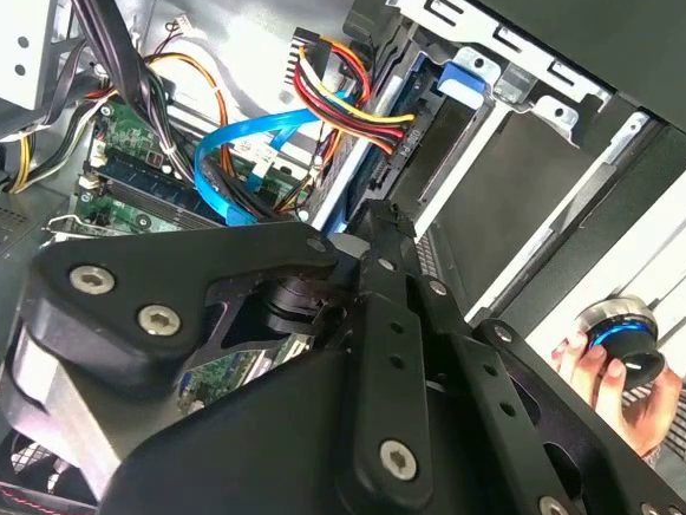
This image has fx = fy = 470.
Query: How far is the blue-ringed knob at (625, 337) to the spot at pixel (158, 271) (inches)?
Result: 16.3 in.
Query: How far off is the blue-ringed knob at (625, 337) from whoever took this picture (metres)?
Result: 0.387 m.
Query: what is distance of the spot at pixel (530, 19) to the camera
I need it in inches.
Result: 5.5 in.
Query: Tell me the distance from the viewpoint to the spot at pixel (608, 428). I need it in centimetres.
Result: 9.6 cm.
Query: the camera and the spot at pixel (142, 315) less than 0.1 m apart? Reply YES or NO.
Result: YES.
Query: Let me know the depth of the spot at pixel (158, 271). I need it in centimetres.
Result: 7.9 cm.
